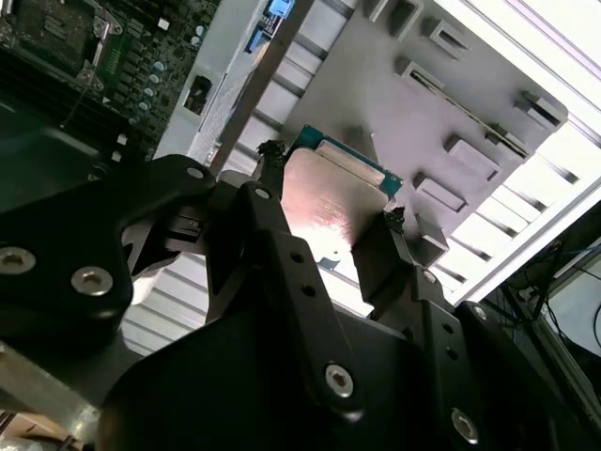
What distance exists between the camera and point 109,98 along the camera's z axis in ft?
1.139

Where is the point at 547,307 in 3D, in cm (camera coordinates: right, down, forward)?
(89.5, 30.2, 132.5)

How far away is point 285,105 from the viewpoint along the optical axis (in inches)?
14.25

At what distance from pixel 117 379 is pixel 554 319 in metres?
1.617

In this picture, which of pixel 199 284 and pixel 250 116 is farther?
pixel 199 284

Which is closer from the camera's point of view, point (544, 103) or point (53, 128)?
point (544, 103)

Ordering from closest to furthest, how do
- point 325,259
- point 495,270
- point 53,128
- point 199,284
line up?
1. point 325,259
2. point 53,128
3. point 495,270
4. point 199,284

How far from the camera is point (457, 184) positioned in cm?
38.3

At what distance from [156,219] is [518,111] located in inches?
14.22

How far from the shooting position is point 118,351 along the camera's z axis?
65 millimetres

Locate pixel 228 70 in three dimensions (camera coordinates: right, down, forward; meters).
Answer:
(-0.036, -0.077, 0.188)

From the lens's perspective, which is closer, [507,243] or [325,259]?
[325,259]

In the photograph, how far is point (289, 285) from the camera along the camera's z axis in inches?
3.00

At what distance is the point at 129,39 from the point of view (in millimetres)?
321

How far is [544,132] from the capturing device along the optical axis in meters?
0.350

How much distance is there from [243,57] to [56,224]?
173 mm

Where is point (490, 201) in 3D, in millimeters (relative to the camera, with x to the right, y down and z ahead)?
(206, -24, 398)

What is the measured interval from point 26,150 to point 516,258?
20.32 inches

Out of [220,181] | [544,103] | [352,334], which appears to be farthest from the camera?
[544,103]

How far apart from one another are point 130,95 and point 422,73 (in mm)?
262

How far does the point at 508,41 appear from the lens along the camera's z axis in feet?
1.050

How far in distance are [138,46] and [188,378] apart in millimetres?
336

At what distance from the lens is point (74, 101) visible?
350mm
